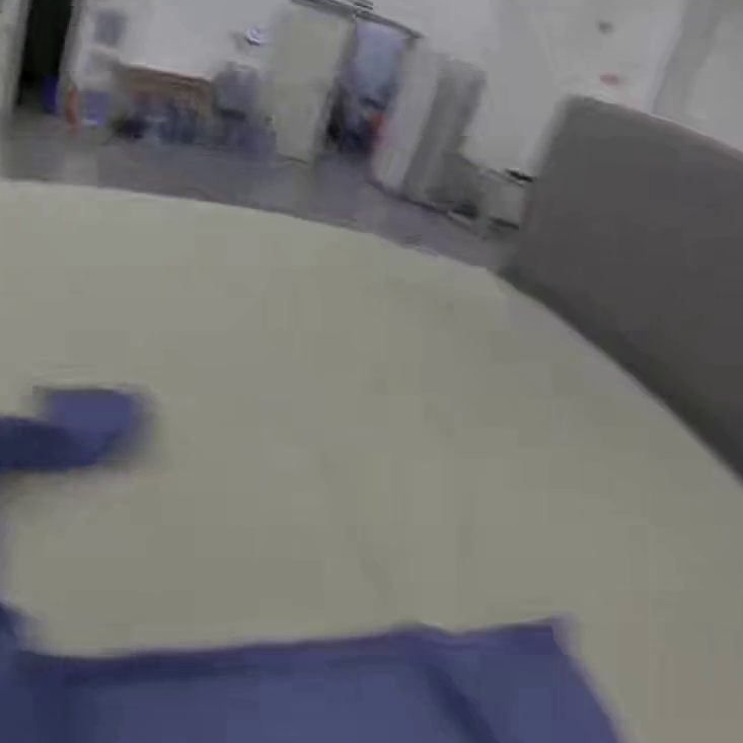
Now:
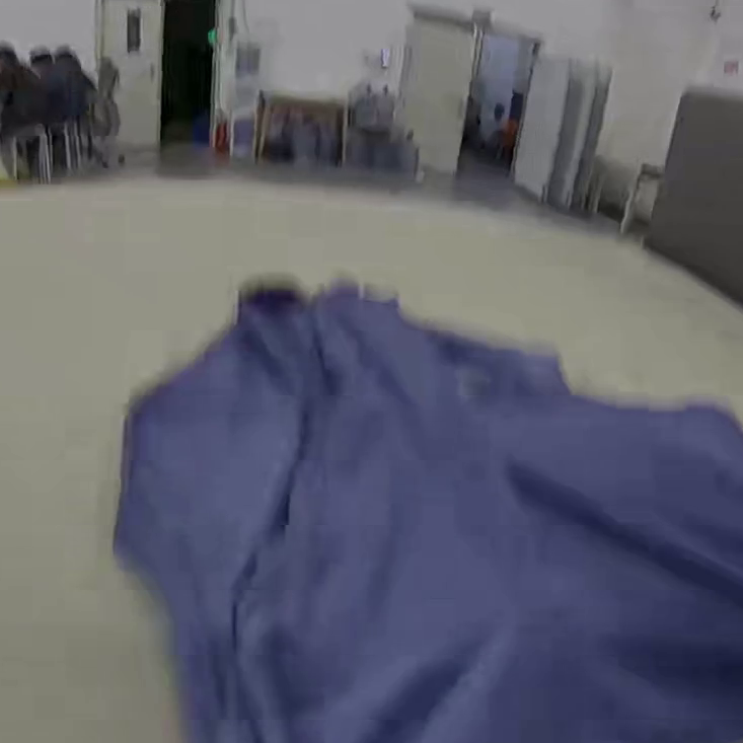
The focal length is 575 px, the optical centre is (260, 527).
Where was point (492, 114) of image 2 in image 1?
[359, 103]
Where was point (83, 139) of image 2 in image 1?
out of view
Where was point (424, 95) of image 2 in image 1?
[290, 79]
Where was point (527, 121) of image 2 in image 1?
[393, 114]
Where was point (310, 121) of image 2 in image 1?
[167, 96]
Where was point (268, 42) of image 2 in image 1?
[135, 11]
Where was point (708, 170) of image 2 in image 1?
[583, 196]
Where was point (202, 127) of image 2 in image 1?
[49, 96]
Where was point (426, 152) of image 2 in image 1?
[283, 138]
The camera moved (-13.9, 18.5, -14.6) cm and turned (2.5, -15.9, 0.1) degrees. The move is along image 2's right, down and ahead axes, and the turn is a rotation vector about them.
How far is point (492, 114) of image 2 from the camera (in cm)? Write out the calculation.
Match in image 1: (359, 103)
Lens distortion: too large to triangulate
Depth ≈ 601.1 cm
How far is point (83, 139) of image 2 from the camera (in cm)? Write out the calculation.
Match in image 1: out of view, so can't triangulate
Depth ≈ 443.2 cm
